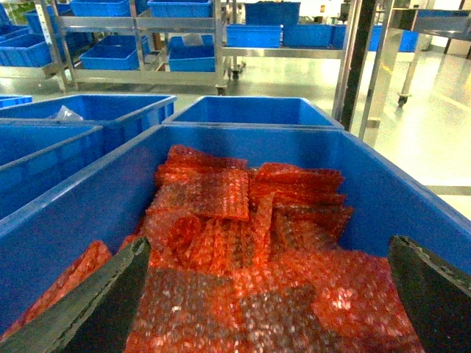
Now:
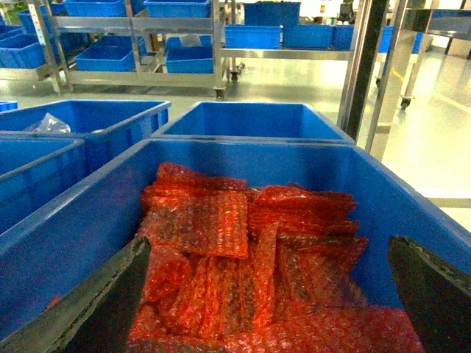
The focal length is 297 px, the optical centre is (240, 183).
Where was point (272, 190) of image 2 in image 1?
[270, 166]
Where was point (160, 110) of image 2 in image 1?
[167, 103]
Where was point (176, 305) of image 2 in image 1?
[190, 249]
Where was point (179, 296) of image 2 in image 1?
[192, 244]
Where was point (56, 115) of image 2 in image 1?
[70, 107]
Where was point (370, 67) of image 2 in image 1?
[361, 64]
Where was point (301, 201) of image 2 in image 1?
[295, 176]
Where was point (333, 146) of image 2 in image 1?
[325, 131]
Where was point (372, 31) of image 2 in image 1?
[362, 30]
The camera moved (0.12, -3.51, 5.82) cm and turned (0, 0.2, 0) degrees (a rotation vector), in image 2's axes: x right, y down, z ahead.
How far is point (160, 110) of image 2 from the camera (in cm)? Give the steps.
Match in image 1: (167, 103)
Lens distortion: small
Corrected for the turn = (167, 103) rotated by (0, -0.2, 0) degrees = (166, 103)
Disparity in y = 103 - 110 = -7 px, too small to triangulate
Depth by eye ≈ 83.3 cm
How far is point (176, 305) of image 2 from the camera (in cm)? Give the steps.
Match in image 1: (190, 249)
Lens distortion: small
Corrected for the turn = (190, 249) rotated by (0, -0.2, 0) degrees = (189, 249)
Disparity in y = 249 - 305 = -56 px
Pixels from centre = 249 - 183 = 66 px
Depth = (focal length × move down - pixels from centre × move ahead) / disparity = (297 × (-3.51) - 66 × 5.82) / (-56) = (-1042.47 - 384.12) / (-56) = -1426.59 / (-56) = 25.5 cm
